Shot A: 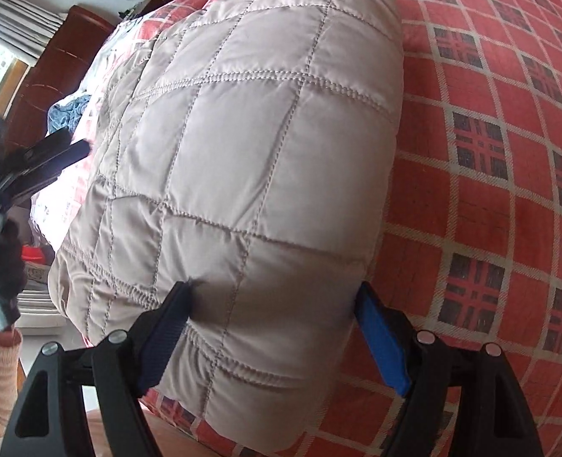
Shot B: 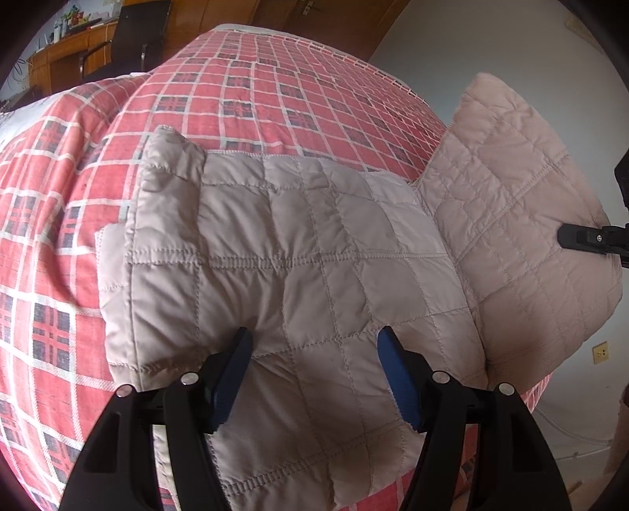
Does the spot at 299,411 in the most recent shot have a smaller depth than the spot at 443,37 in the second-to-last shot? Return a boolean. True
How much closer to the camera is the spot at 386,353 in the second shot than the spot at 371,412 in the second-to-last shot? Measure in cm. 4 centimetres.
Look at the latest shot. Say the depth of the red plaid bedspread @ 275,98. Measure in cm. 31 centimetres.
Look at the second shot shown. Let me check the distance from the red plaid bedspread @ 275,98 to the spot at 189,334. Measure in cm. 36 centimetres.
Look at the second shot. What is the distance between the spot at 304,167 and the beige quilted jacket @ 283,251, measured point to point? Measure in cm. 8 centimetres.
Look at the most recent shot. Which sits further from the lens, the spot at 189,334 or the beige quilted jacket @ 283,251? The beige quilted jacket @ 283,251.
